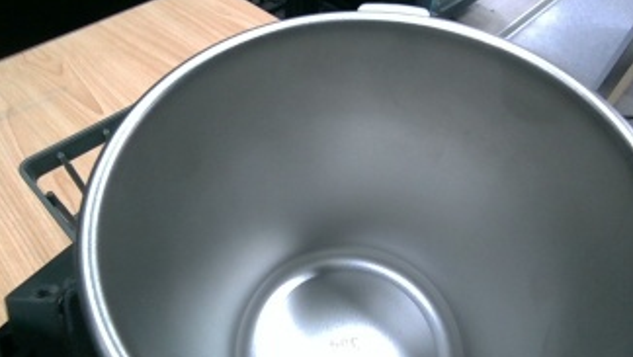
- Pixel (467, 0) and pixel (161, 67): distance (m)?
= 1.538
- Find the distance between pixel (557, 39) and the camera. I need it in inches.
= 63.5
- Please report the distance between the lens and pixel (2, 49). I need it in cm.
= 76.9
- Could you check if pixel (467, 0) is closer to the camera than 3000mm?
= yes
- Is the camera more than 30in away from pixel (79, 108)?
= no
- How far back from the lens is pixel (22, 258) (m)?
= 0.256
